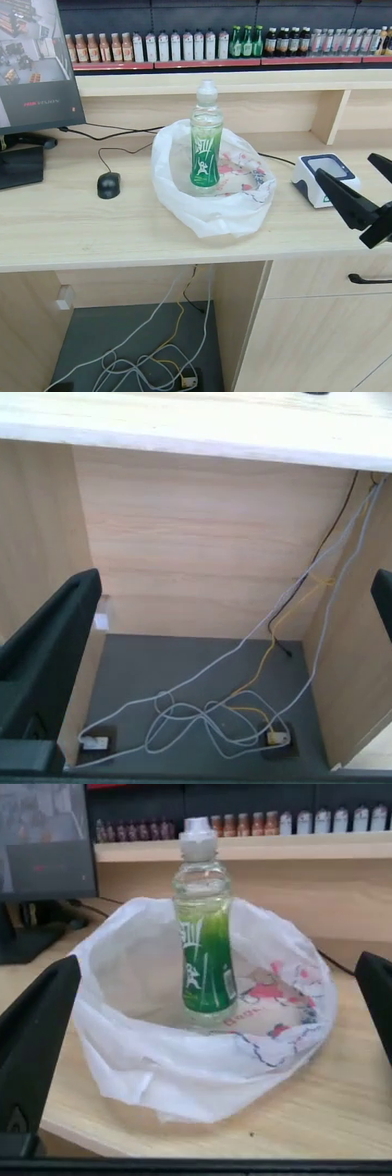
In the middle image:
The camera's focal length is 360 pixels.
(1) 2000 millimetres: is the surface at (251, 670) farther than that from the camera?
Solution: no
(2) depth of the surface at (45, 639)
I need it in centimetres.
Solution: 9.6 centimetres or so.
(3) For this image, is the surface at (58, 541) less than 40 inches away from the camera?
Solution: yes
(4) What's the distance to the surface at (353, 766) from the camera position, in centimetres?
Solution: The depth is 95.0 centimetres.
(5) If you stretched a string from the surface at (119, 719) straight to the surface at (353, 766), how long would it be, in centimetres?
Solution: The distance is about 68.0 centimetres.
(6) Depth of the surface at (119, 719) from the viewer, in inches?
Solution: The depth is 42.1 inches.
